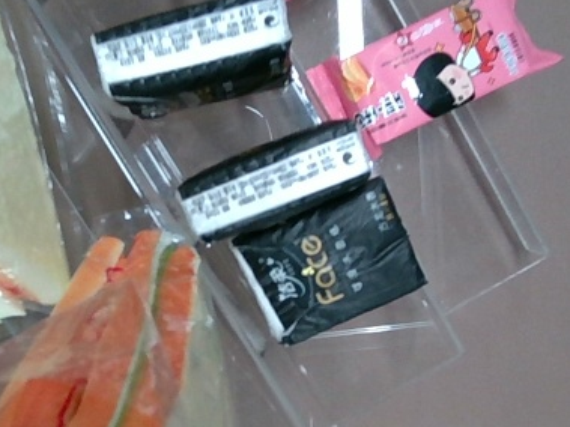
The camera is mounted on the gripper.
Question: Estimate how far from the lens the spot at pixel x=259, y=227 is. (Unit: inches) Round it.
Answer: about 9 in

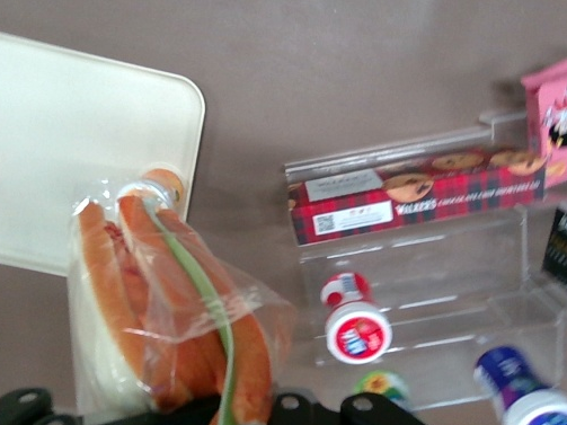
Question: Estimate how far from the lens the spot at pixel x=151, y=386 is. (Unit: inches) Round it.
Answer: about 4 in

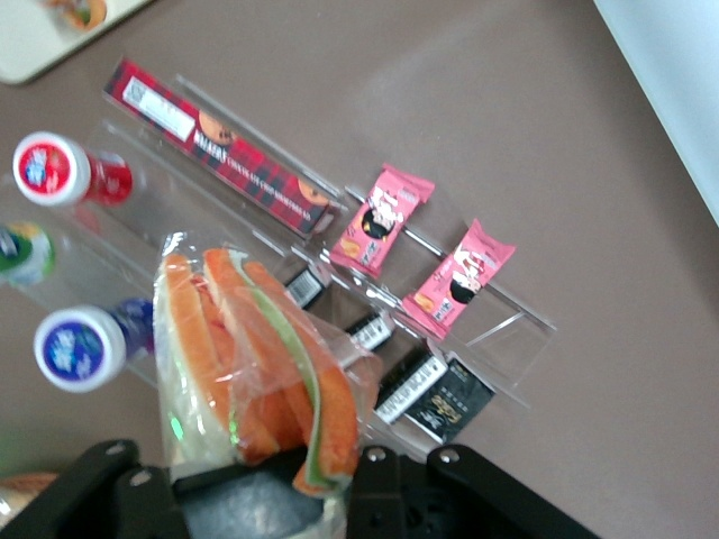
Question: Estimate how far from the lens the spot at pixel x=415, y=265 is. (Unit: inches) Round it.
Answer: about 20 in

